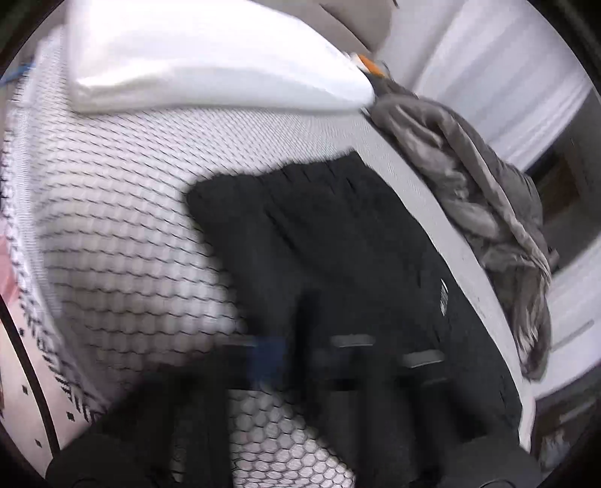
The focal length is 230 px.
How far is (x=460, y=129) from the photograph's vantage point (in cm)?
52.3

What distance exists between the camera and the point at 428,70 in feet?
4.711

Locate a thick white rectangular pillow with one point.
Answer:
[203,56]
